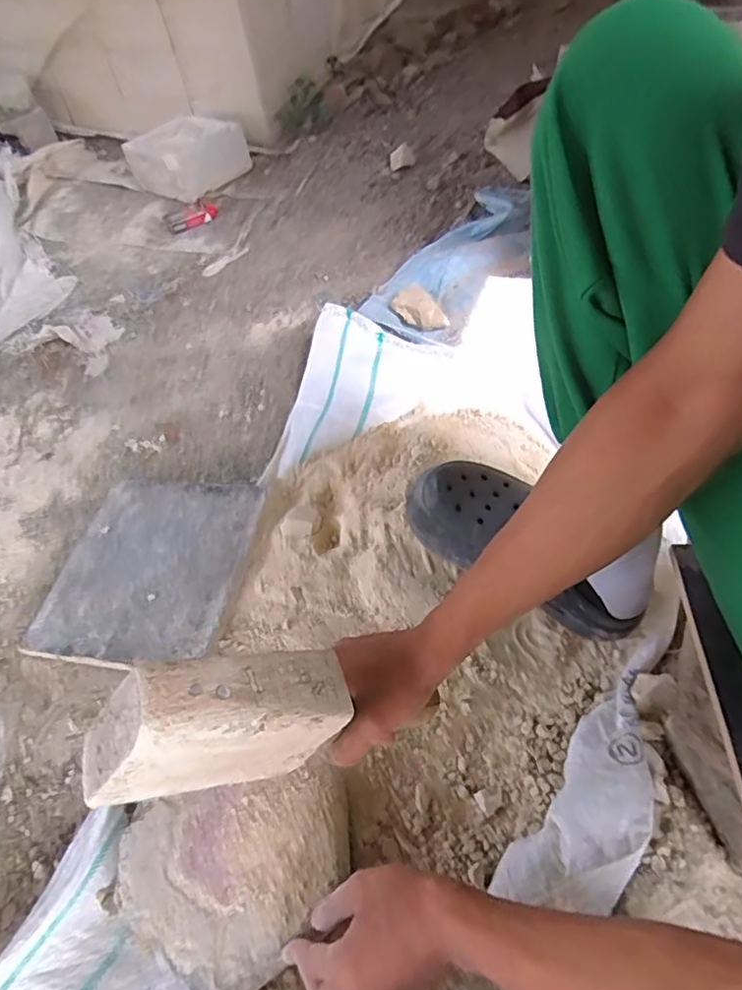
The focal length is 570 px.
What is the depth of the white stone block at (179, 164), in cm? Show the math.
Endpoints: (136, 182), (243, 131)
True size ≈ 28.5 cm
Apparent size = √((243 - 136)² + (182 - 131)²) = 119 px
Depth = focal length × true size / apparent size = 570 × 28.5 / 119 = 136.5 cm
